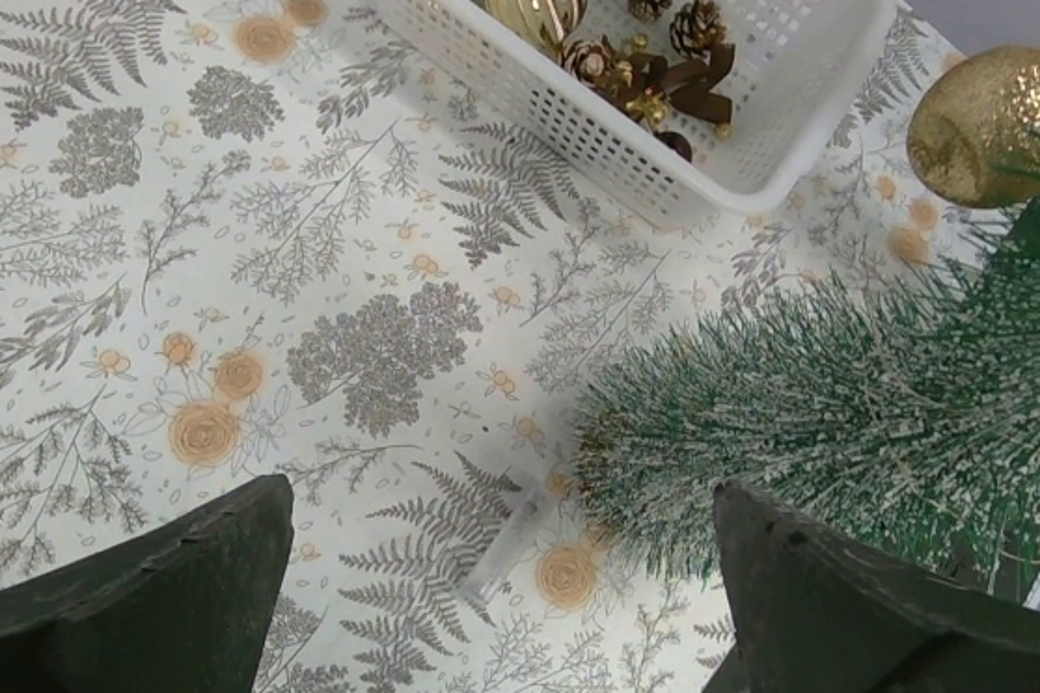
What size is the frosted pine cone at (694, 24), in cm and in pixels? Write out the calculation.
Physical span ≈ 4.2 cm
Edge pixels: (688, 5), (705, 56)
Span in the image = √((705 − 688)² + (56 − 5)²) = 54 px
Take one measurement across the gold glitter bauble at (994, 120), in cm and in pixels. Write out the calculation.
Physical span ≈ 3.6 cm
Edge pixels: (980, 206), (1007, 47)
Span in the image = √((1007 − 980)² + (206 − 47)²) = 161 px
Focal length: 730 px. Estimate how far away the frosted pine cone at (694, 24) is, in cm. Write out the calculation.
Distance = focal length × physical span ÷ span in the image = 730 × 4.2 ÷ 54 = 56.8 cm
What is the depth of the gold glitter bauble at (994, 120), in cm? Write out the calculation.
Distance = focal length × physical span ÷ span in the image = 730 × 3.6 ÷ 161 = 16.3 cm
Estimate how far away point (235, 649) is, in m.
0.120
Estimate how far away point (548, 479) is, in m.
0.474
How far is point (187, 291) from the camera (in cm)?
45.2
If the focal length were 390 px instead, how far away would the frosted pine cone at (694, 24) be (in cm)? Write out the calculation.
Distance = focal length × physical span ÷ span in the image = 390 × 4.2 ÷ 54 = 30.3 cm
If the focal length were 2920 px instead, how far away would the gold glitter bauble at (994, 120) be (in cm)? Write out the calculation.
Distance = focal length × physical span ÷ span in the image = 2920 × 3.6 ÷ 161 = 65.3 cm
